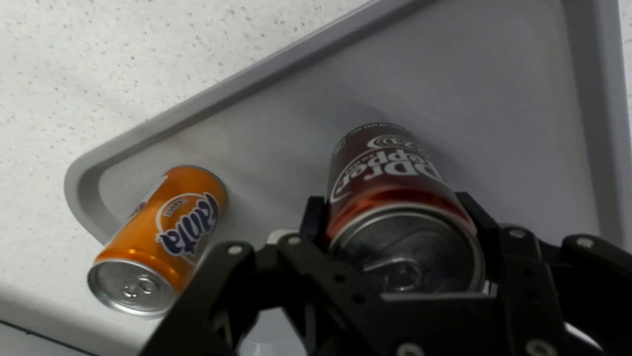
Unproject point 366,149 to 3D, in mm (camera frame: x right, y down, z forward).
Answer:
(24, -13, 172)

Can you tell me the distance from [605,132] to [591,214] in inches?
3.27

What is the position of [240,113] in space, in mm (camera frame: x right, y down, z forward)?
(-55, -47, 267)

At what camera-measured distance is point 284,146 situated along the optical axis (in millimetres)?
279

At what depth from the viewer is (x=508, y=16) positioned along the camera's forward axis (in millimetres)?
218

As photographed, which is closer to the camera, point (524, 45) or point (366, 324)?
point (366, 324)

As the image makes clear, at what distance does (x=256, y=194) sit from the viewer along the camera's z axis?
307mm

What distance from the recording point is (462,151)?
26.9cm

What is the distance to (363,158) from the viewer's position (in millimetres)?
163

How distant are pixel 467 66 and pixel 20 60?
311 mm

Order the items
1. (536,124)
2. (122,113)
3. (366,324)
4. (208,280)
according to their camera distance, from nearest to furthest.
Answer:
(366,324)
(208,280)
(536,124)
(122,113)

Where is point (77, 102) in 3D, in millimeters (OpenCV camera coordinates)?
(-180, -57, 278)

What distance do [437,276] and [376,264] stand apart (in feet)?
0.08

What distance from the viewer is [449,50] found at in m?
0.23

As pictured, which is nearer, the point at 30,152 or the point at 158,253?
the point at 158,253

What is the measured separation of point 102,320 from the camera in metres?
0.43

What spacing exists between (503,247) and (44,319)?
1.714ft

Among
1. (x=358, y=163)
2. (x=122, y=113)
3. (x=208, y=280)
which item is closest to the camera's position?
(x=208, y=280)

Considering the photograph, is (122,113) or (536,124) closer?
(536,124)

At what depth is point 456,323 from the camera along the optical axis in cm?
8.3

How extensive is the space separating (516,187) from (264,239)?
0.21 m

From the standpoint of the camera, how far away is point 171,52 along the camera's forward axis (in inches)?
9.86

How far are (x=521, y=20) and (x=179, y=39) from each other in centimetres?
21.7
